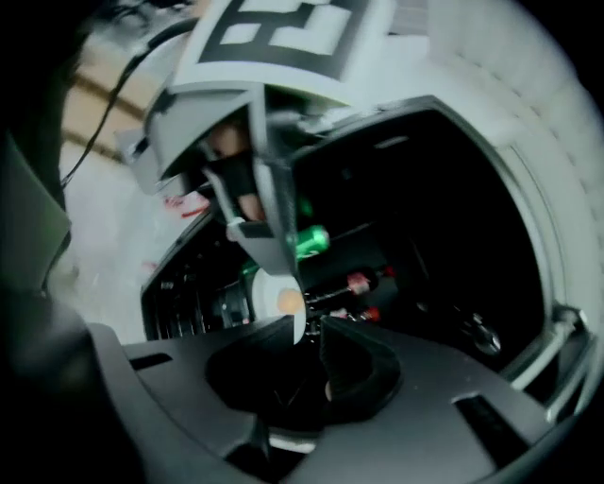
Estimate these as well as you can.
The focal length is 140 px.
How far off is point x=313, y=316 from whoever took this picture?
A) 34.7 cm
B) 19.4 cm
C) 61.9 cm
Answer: A
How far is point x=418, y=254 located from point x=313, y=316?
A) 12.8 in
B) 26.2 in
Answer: A
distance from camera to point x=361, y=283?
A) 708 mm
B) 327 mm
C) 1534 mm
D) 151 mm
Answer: B
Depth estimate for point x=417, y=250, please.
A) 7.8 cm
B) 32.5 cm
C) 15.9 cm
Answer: B
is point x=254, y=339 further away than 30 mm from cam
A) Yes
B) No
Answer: A
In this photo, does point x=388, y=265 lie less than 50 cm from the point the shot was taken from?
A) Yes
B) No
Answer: A
